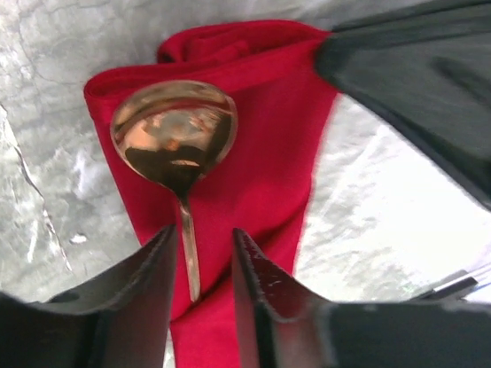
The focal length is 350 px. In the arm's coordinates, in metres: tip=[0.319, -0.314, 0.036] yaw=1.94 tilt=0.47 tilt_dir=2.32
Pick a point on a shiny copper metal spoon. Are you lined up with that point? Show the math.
Shiny copper metal spoon: at (173, 135)
Going straight down, the gripper lands at: (197, 220)
Offset right in the image ≈ -0.012 m
Offset up in the image ≈ 0.056 m
Image right, in the arm's axes = (cos(yaw), sin(yaw)) = (cos(1.94), sin(1.94)) = (-0.361, 0.933)
Image up, in the arm's axes = (-sin(yaw), cos(yaw)) = (-0.933, -0.361)
Move = offset right × image right + offset up × image up = -0.012 × (-0.361, 0.933) + 0.056 × (-0.933, -0.361) = (-0.048, -0.031) m
Goal = tip + move = (0.319, -0.314) + (-0.048, -0.031) = (0.271, -0.345) m
Distance to move = √((-0.048)² + (-0.031)²) = 0.057 m
Lined up (within 0.02 m)? 0.057 ≥ 0.02, so no
